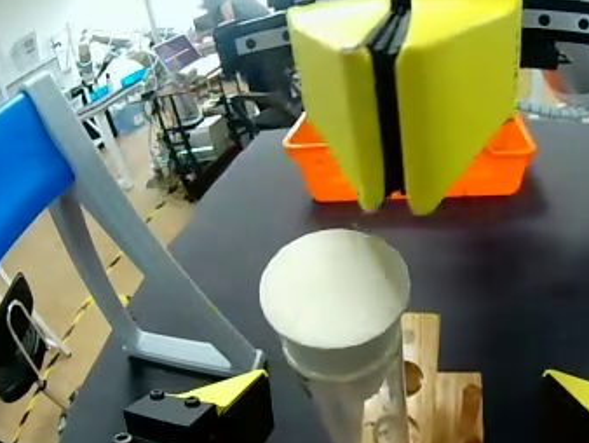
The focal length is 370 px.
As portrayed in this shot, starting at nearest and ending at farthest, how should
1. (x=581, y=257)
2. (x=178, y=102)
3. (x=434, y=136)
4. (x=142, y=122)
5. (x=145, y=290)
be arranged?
(x=434, y=136) → (x=581, y=257) → (x=145, y=290) → (x=178, y=102) → (x=142, y=122)

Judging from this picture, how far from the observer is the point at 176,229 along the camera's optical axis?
6.910 ft

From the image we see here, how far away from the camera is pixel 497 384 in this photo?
223mm

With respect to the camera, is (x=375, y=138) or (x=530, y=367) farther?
(x=530, y=367)

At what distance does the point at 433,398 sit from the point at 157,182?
289.0 cm

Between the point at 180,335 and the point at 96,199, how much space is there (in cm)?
19.9

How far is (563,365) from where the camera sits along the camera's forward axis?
21.1 cm

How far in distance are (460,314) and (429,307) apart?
0.029 meters

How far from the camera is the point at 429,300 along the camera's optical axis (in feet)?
1.005

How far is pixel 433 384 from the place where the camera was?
0.162 metres

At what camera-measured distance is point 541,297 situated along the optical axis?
26.8 cm

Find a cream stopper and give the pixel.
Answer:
(335, 299)

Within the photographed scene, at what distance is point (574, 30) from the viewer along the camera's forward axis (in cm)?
8.9

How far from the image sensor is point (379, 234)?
39.6 centimetres

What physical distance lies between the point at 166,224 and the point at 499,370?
7.157ft

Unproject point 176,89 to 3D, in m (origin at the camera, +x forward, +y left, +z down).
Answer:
(1.750, 0.634, -0.655)

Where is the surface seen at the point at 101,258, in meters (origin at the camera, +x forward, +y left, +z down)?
(2.115, 1.244, 0.208)

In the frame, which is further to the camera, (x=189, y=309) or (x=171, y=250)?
(x=171, y=250)
